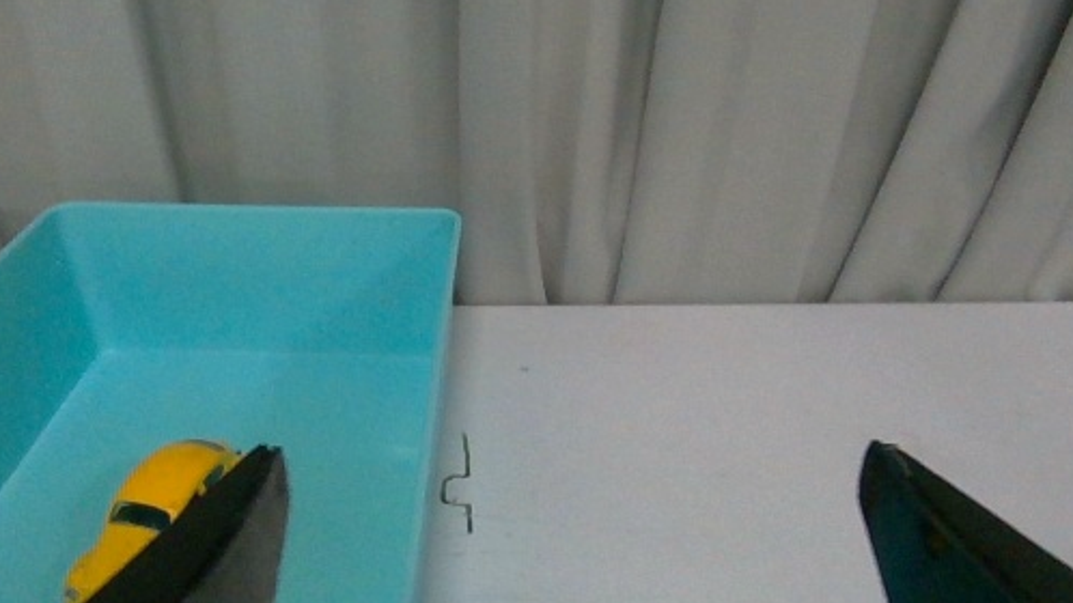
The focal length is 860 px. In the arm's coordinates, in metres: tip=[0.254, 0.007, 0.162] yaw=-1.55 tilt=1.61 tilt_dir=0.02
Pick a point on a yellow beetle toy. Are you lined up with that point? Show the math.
Yellow beetle toy: at (143, 509)
Spot straight below the gripper: below the image
Gap right in the image ≈ -0.154 m
Gap up in the image ≈ 0.204 m
Image right, in the arm's axes = (cos(yaw), sin(yaw)) = (cos(-1.55), sin(-1.55)) = (0.021, -1.000)
Image up, in the arm's axes = (-sin(yaw), cos(yaw)) = (1.000, 0.021)
Move = gap right * image right + gap up * image up = -0.154 * (0.021, -1.000) + 0.204 * (1.000, 0.021) = (0.201, 0.158) m
Goal = tip + move = (0.254, 0.007) + (0.201, 0.158) = (0.455, 0.165) m
Length of the move = sqrt(0.201^2 + 0.158^2) = 0.256 m
Lined up (within 0.02 m)? 0.256 >= 0.02, so no
